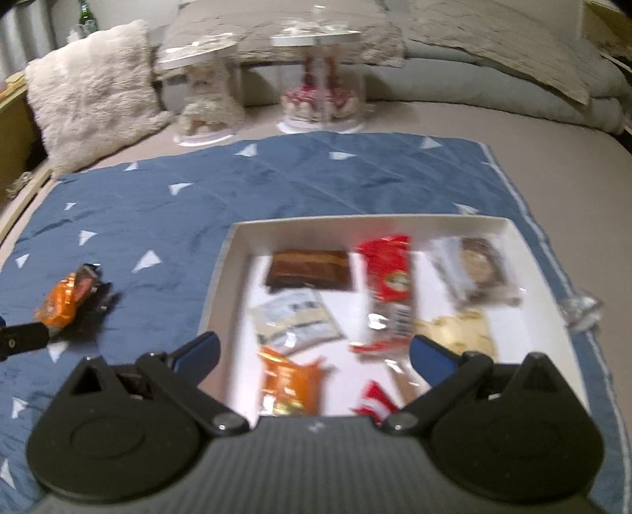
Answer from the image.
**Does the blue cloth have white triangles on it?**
Yes, white triangles are scattered across the blue cloth.

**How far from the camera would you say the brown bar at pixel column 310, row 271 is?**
305 mm

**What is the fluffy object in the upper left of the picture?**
A cream-coloured pillow

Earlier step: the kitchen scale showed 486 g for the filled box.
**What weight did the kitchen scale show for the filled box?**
The kitchen scale showed 486 g.

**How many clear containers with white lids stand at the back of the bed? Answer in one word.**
Two

